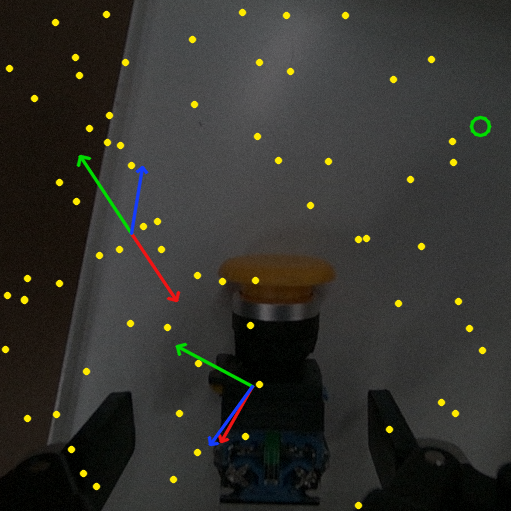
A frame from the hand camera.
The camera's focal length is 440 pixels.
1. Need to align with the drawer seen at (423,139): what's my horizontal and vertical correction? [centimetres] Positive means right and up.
[+6.6, +9.8]
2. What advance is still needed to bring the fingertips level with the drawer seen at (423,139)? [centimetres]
1.3
